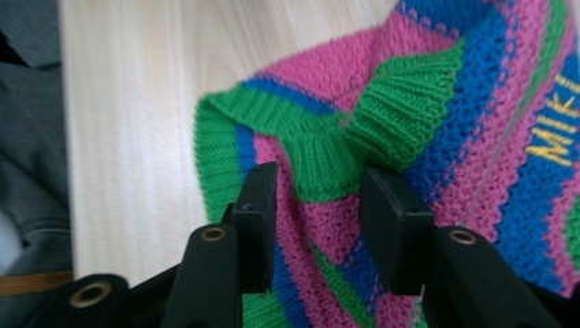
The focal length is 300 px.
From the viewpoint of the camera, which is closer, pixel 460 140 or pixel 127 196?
pixel 460 140

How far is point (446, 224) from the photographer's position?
0.077 m

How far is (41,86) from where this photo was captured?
0.240 metres

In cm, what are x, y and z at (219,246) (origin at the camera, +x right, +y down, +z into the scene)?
(-1.5, 1.7, 6.2)

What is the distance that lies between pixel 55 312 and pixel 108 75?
11.9cm

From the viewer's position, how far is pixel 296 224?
9.7 cm

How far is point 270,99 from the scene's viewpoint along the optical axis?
107 mm

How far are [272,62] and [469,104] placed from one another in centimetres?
9.1

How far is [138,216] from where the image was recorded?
0.119 m

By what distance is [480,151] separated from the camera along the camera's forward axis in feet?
0.239

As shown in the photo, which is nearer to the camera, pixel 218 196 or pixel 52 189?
pixel 218 196

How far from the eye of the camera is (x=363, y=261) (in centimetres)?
8.6

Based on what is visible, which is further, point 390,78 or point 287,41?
point 287,41

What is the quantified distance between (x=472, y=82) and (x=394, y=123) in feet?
0.066

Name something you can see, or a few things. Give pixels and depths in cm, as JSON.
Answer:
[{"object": "green ribbed cuff", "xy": [322, 153], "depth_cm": 9.5}]

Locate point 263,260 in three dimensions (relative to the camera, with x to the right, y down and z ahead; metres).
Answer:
(-0.006, 0.023, 0.072)

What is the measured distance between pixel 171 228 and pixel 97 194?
35 mm

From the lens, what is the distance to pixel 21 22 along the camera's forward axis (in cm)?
94.5
